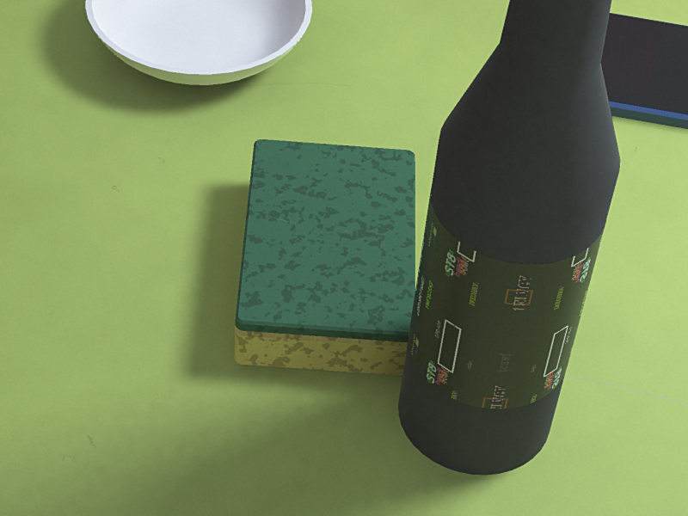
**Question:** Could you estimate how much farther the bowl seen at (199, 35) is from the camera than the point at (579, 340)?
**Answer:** 11.5 centimeters

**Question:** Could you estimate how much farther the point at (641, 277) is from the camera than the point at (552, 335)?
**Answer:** 13.0 centimeters

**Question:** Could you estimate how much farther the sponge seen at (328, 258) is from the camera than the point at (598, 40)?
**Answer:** 15.8 centimeters

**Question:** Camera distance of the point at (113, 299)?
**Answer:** 64.3 centimeters

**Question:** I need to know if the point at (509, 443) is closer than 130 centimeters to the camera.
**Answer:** Yes

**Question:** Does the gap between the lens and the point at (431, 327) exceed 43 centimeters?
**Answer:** Yes

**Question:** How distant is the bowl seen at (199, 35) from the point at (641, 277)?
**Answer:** 24.5 centimeters

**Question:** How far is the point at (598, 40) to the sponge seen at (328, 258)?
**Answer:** 19.0 centimeters

